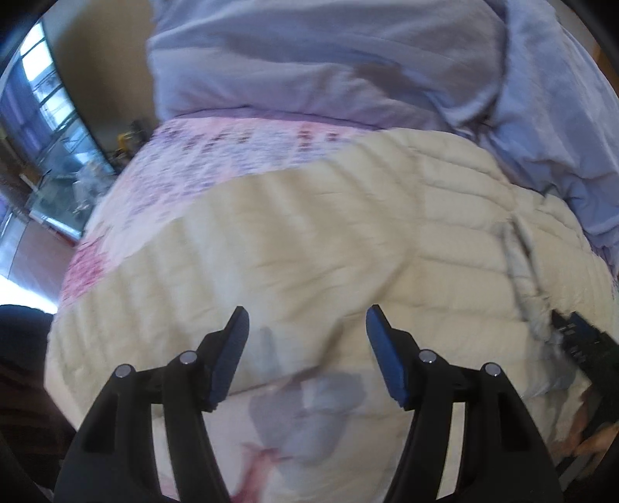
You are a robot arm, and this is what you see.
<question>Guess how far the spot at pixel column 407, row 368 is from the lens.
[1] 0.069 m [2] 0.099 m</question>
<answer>1</answer>
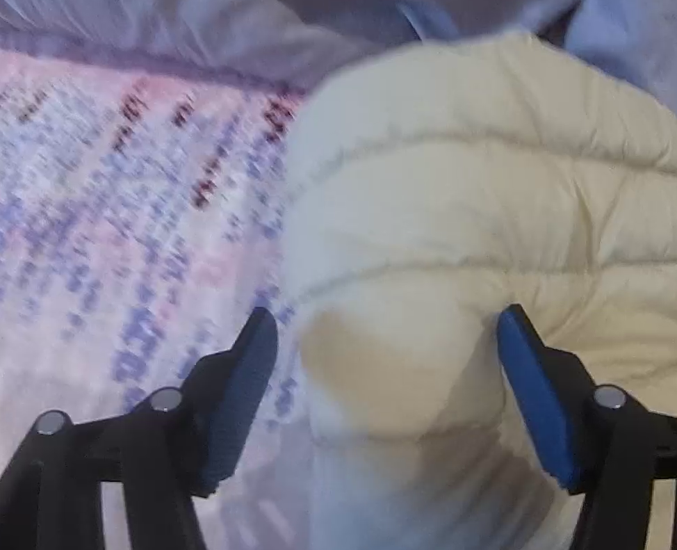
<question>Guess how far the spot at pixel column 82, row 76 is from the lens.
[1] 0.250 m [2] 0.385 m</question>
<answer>1</answer>
